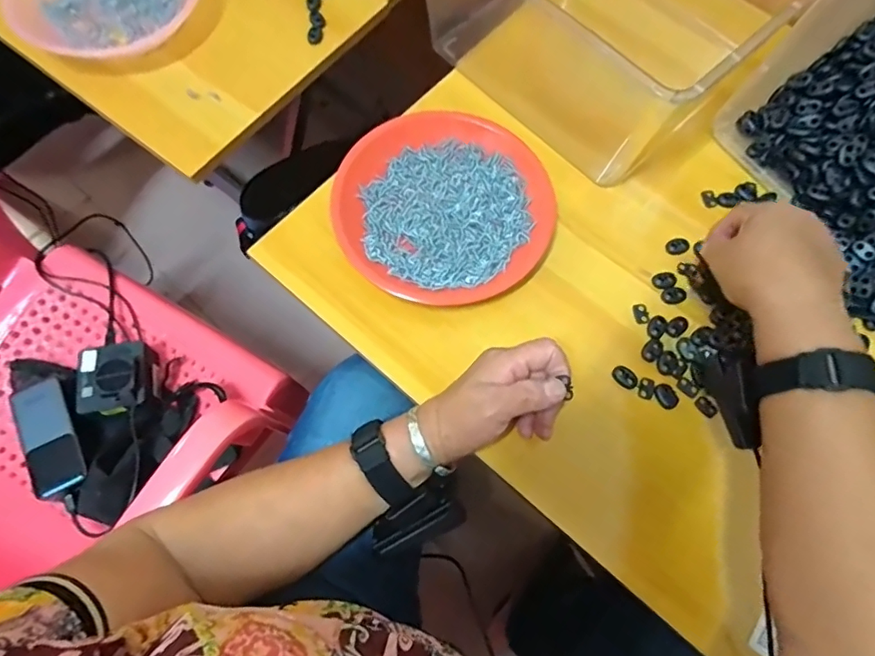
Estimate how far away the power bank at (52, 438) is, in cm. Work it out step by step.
Edges: (32, 384), (63, 491)
Actual span ≈ 12.1 cm
Span in the image = √((63 − 32)² + (491 − 384)²) = 111 px
Focal length ≈ 520 px
Depth = focal length × actual span / span in the image = 520 × 12.1 / 111 = 56.7 cm
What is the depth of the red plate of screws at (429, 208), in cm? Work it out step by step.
Edges: (330, 208), (556, 208)
Actual span ≈ 20.9 cm
Span in the image = 556 − 330 = 226 px
Depth = focal length × actual span / span in the image = 520 × 20.9 / 226 = 48.1 cm
